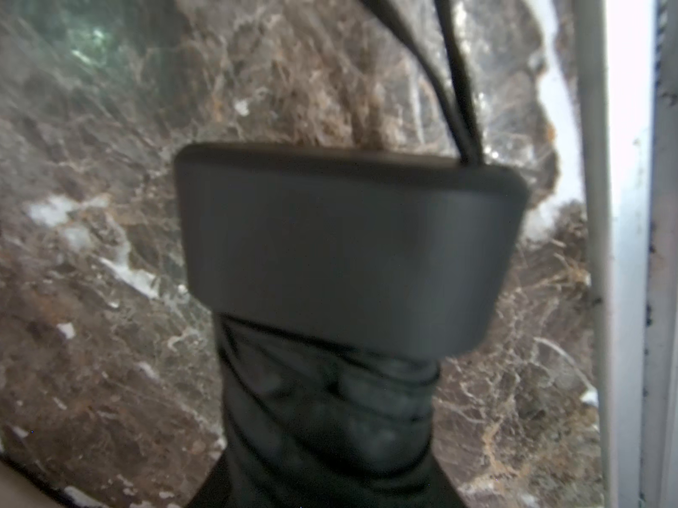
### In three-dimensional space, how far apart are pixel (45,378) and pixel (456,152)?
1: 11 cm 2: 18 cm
2: 18 cm

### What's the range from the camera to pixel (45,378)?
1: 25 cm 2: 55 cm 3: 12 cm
3: 12 cm

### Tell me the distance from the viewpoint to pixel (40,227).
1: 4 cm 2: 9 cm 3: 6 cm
2: 9 cm

